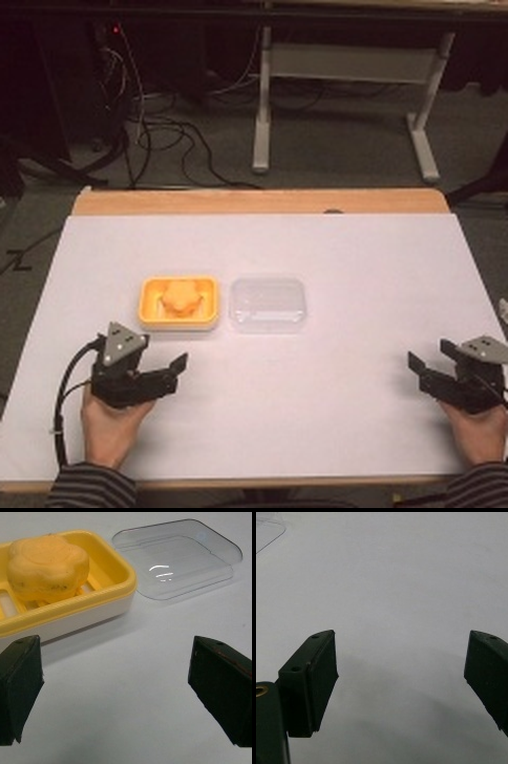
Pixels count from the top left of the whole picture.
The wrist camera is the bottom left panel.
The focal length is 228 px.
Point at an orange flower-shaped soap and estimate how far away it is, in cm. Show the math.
Pixel: (47, 568)
Edge pixels: (7, 579), (89, 558)
Size in pixels = sqrt((89 - 7)**2 + (579 - 558)**2) = 85 px
Actual size ~ 6.3 cm
Depth = focal length * actual size / size in pixels = 228 * 6.3 / 85 = 16.9 cm
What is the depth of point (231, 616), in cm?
21.1
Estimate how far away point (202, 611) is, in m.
0.212
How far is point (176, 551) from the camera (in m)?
0.276
